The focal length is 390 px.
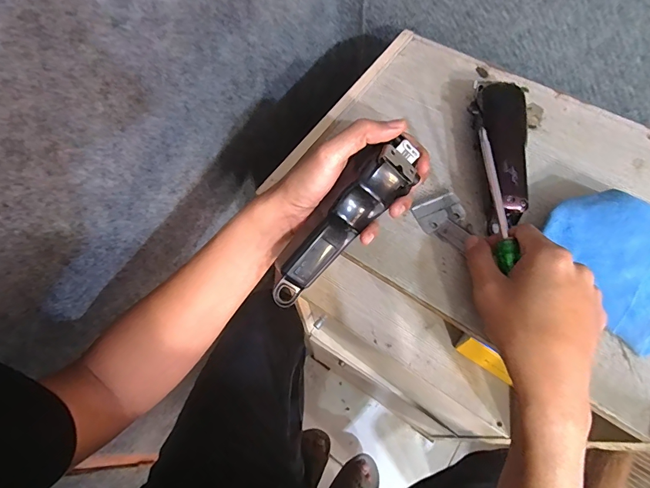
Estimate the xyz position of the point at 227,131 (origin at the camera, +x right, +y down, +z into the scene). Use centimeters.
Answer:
(-13.0, -15.0, 52.2)

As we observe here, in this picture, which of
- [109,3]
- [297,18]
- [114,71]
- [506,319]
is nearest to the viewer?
[506,319]

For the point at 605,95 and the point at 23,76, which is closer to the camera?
the point at 23,76

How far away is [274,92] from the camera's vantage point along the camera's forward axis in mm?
570

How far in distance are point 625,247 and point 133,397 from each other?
45.6 cm

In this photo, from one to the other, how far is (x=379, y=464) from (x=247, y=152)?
92.3 cm

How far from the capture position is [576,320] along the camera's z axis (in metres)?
0.265

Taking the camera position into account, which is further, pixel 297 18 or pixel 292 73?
pixel 292 73

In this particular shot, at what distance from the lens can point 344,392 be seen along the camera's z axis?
1159 millimetres

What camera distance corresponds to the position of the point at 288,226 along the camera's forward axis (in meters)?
0.357

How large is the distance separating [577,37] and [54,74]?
511mm

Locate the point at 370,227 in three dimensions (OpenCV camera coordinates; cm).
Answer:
(3.9, -1.4, 33.4)

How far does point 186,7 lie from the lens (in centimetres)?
37.7

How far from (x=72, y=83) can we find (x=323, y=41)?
0.394 meters

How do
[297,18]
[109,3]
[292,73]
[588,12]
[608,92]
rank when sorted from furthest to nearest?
1. [292,73]
2. [297,18]
3. [608,92]
4. [588,12]
5. [109,3]

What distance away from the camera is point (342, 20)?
59.3 centimetres

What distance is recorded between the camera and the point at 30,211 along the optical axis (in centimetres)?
35.0

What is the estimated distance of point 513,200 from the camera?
1.150 feet

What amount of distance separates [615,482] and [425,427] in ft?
1.408

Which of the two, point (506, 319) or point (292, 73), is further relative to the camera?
point (292, 73)

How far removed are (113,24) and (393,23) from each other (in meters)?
0.368

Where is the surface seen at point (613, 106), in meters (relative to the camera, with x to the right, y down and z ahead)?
(0.337, -0.161, 0.455)

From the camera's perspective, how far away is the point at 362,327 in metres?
0.615
